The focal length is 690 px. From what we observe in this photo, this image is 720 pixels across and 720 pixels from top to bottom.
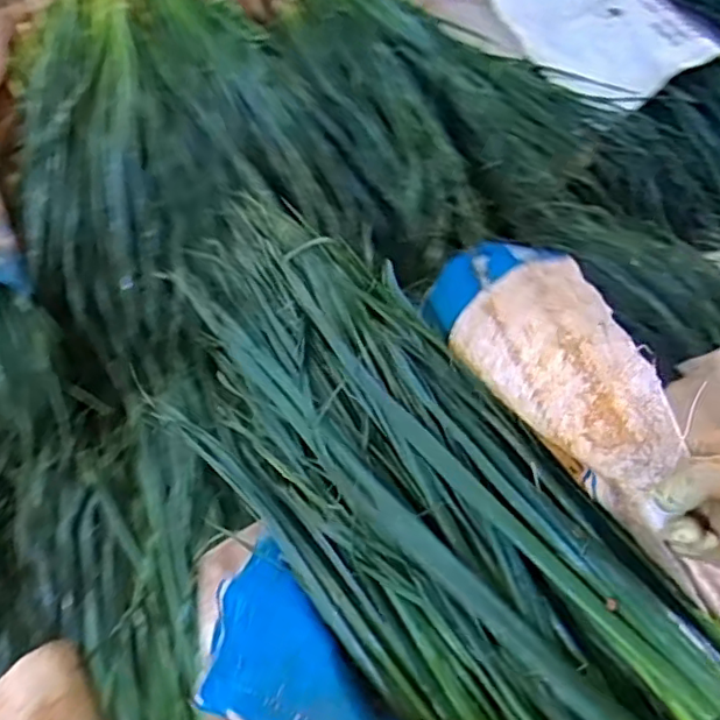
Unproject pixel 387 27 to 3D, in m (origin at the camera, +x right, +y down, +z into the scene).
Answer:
(0.052, -0.618, 1.304)

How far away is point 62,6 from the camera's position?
1269 mm

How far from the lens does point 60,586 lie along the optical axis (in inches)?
33.73

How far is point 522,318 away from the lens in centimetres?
55.0

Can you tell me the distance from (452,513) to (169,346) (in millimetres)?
747

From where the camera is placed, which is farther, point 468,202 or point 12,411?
point 468,202

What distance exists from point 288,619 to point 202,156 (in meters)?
0.831

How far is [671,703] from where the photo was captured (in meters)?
0.405

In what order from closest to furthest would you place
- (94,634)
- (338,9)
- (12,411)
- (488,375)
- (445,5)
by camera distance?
(488,375), (94,634), (12,411), (338,9), (445,5)

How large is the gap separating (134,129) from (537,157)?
705mm

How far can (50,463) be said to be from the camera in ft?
3.175

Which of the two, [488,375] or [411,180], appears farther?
[411,180]

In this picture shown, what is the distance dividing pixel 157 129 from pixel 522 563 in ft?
3.259

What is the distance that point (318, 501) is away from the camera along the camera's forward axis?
22.66 inches

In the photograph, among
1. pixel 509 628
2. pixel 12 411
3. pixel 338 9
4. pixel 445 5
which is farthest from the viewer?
pixel 445 5

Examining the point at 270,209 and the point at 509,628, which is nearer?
the point at 509,628

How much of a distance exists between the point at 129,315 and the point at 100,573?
0.472 m

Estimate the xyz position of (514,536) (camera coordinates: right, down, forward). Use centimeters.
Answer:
(10.5, 11.9, 46.1)

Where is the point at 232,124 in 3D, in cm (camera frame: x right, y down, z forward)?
(-21.2, -39.2, 117.1)

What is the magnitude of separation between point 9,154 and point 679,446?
1175 mm

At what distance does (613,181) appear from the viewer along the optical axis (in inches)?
55.06

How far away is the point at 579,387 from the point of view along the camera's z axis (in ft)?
1.509

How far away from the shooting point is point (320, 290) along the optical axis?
0.631 meters
